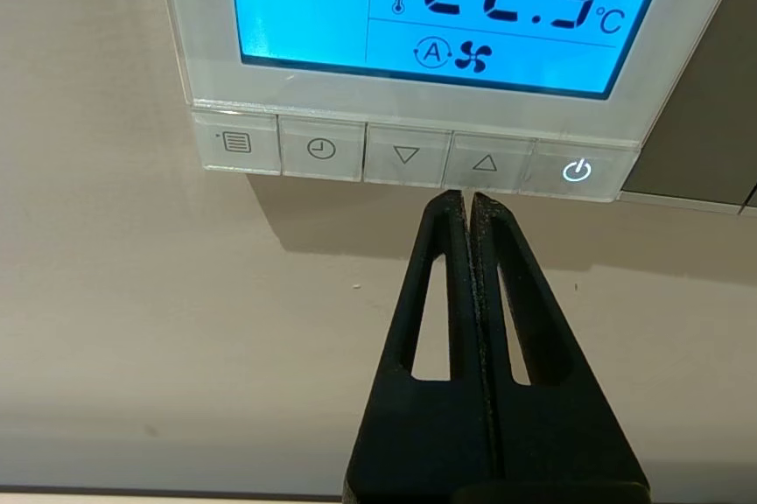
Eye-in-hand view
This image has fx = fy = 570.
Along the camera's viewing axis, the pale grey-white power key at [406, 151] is 11.1 cm out.
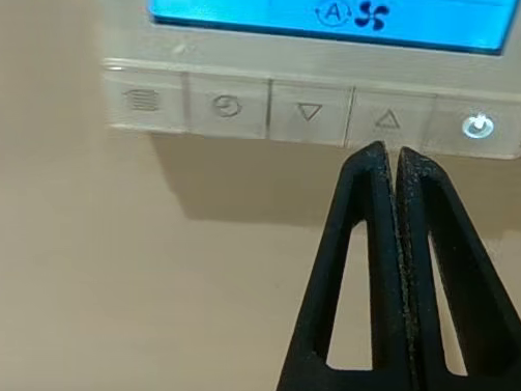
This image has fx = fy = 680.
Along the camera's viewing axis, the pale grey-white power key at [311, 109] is 13.5 cm out.
